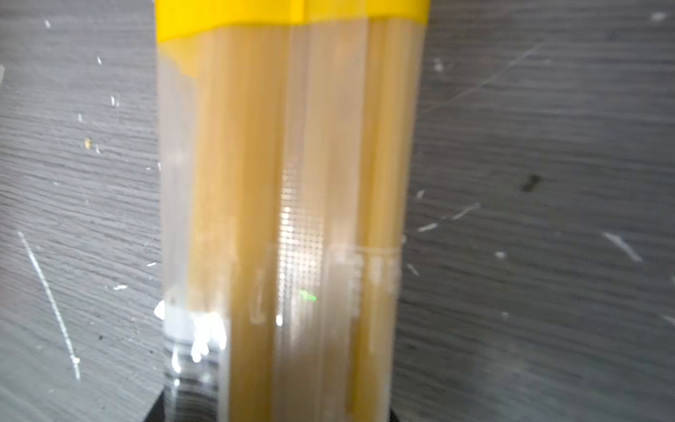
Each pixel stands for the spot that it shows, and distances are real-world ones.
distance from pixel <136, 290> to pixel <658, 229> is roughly 16.8 centimetres
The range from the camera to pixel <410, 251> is 10.8 centimetres.
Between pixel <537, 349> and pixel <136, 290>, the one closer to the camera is pixel <537, 349>.
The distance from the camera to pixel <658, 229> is 9.5 centimetres.
